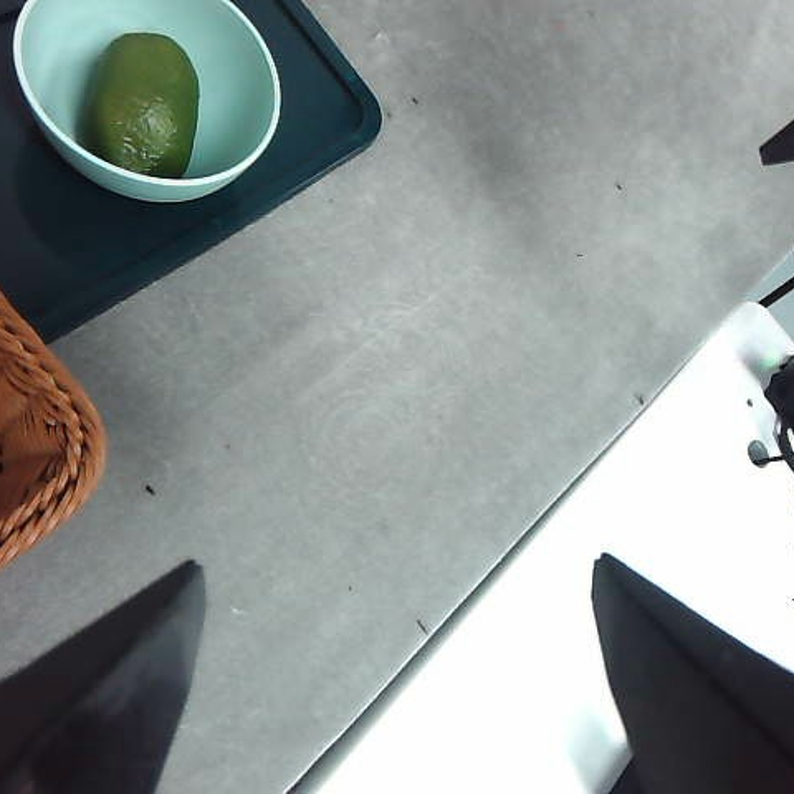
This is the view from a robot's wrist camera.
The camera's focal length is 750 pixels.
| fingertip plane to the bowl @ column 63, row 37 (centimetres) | 30.7 |
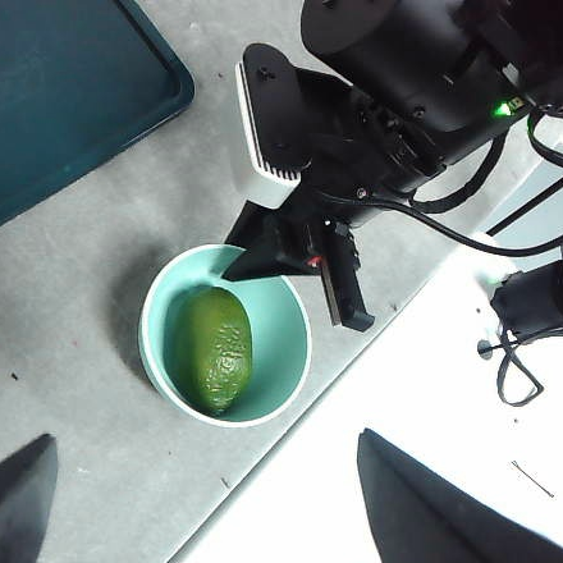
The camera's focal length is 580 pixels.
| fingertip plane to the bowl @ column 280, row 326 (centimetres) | 27.5 |
